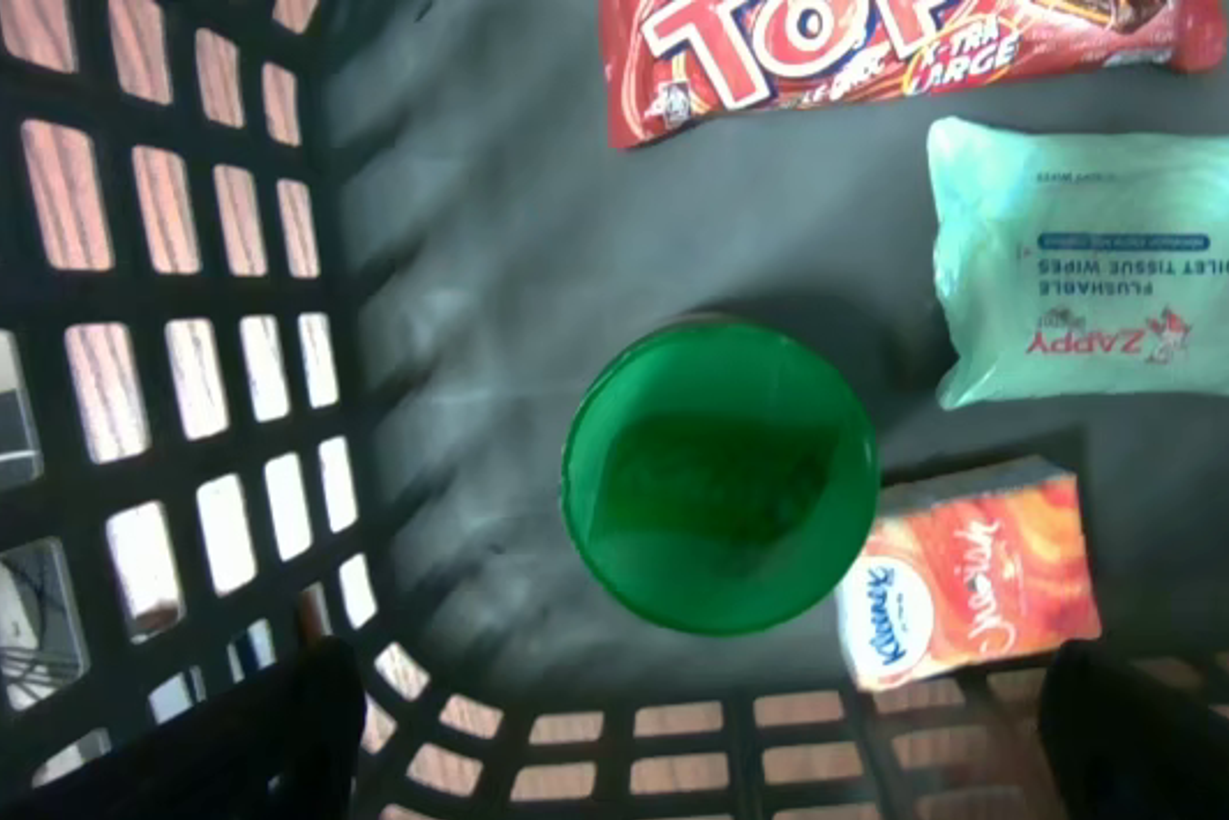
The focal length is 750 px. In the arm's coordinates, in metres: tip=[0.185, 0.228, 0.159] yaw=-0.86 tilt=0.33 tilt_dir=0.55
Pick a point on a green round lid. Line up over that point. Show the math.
Green round lid: at (719, 472)
Spot straight below the gripper: (675, 540)
Gap right in the picture ≈ 0.010 m
Gap up in the picture ≈ 0.014 m
Picture right, in the arm's axes = (cos(yaw), sin(yaw)) = (cos(-0.86), sin(-0.86)) = (0.652, -0.758)
Picture up, in the arm's axes = (-sin(yaw), cos(yaw)) = (0.758, 0.652)
Move = gap right × picture right + gap up × picture up = 0.010 × (0.652, -0.758) + 0.014 × (0.758, 0.652) = (0.017, 0.002) m
Goal = tip + move = (0.185, 0.228) + (0.017, 0.002) = (0.202, 0.230) m
Distance to move = √(0.017² + 0.002²) = 0.017 m
Lined up before moving (within 0.02 m)? 0.017 < 0.02, so yes
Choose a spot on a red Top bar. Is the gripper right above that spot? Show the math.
Red Top bar: at (899, 56)
Spot straight below the gripper: (675, 540)
Gap right in the picture ≈ 0.065 m
Gap up in the picture ≈ 0.120 m
Picture right, in the arm's axes = (cos(yaw), sin(yaw)) = (cos(-0.86), sin(-0.86)) = (0.652, -0.758)
Picture up, in the arm's axes = (-sin(yaw), cos(yaw)) = (0.758, 0.652)
Move = gap right × picture right + gap up × picture up = 0.065 × (0.652, -0.758) + 0.120 × (0.758, 0.652) = (0.133, 0.029) m
Goal = tip + move = (0.185, 0.228) + (0.133, 0.029) = (0.318, 0.257) m
Distance to move = √(0.133² + 0.029²) = 0.136 m
Lined up (within 0.02 m)? 0.136 ≥ 0.02, so no
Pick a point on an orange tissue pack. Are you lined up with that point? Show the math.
Orange tissue pack: at (966, 576)
Spot straight below the gripper: (675, 540)
Gap right in the picture ≈ 0.086 m
Gap up in the picture ≈ -0.028 m
Picture right, in the arm's axes = (cos(yaw), sin(yaw)) = (cos(-0.86), sin(-0.86)) = (0.652, -0.758)
Picture up, in the arm's axes = (-sin(yaw), cos(yaw)) = (0.758, 0.652)
Move = gap right × picture right + gap up × picture up = 0.086 × (0.652, -0.758) + (-0.028) × (0.758, 0.652) = (0.035, -0.083) m
Goal = tip + move = (0.185, 0.228) + (0.035, -0.083) = (0.220, 0.145) m
Distance to move = √(0.035² + (-0.083)²) = 0.090 m
Lined up (within 0.02 m)? 0.090 ≥ 0.02, so no
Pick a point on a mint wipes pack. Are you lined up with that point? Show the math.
Mint wipes pack: at (1153, 264)
Spot straight below the gripper: (675, 540)
Gap right in the picture ≈ 0.136 m
Gap up in the picture ≈ 0.063 m
Picture right, in the arm's axes = (cos(yaw), sin(yaw)) = (cos(-0.86), sin(-0.86)) = (0.652, -0.758)
Picture up, in the arm's axes = (-sin(yaw), cos(yaw)) = (0.758, 0.652)
Move = gap right × picture right + gap up × picture up = 0.136 × (0.652, -0.758) + 0.063 × (0.758, 0.652) = (0.136, -0.062) m
Goal = tip + move = (0.185, 0.228) + (0.136, -0.062) = (0.321, 0.166) m
Distance to move = √(0.136² + (-0.062)²) = 0.149 m
Lined up (within 0.02 m)? 0.149 ≥ 0.02, so no
